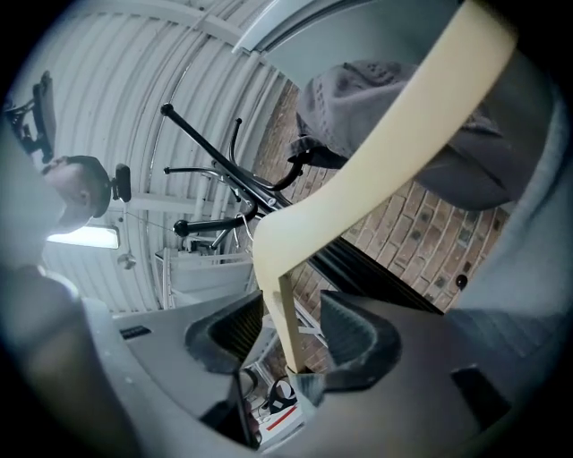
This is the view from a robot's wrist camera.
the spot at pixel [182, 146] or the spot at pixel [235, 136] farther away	The spot at pixel [182, 146]
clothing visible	YES
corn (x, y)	No corn visible
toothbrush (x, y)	Not in the image
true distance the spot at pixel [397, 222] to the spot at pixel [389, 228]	1.7 inches
